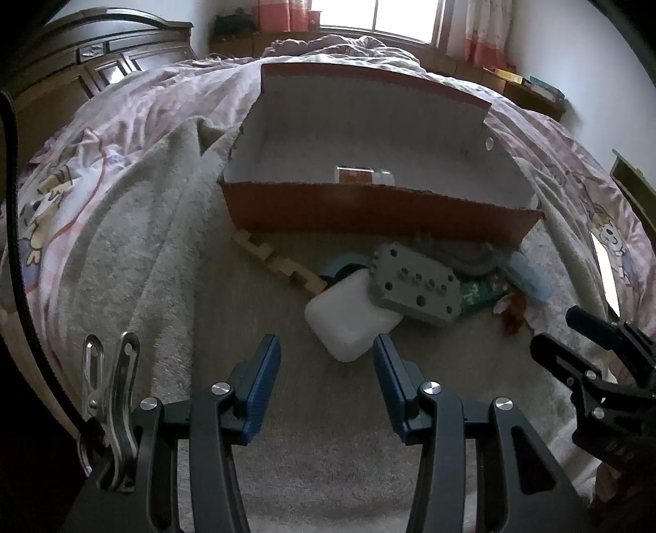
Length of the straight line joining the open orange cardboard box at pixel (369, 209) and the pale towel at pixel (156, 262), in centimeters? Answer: around 14.9 centimeters
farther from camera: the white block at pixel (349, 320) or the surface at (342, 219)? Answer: the surface at (342, 219)
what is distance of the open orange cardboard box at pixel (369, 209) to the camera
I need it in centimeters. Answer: around 16.8 centimeters
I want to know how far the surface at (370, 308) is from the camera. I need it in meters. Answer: around 0.142 meters
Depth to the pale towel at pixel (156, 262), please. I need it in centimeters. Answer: around 13.8 centimeters
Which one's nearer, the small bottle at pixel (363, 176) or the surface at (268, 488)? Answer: the surface at (268, 488)
